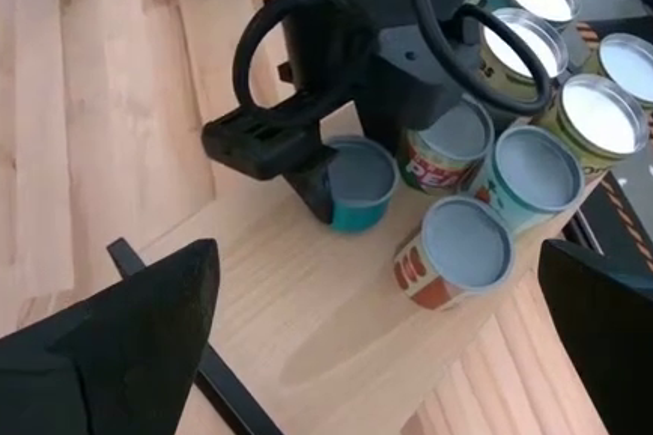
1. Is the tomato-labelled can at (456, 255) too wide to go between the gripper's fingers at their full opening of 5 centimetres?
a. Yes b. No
a
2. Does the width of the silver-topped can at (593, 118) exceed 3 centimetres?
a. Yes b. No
a
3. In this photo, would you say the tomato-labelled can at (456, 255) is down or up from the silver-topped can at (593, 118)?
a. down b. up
a
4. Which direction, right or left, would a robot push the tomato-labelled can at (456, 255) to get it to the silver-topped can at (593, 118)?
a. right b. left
a
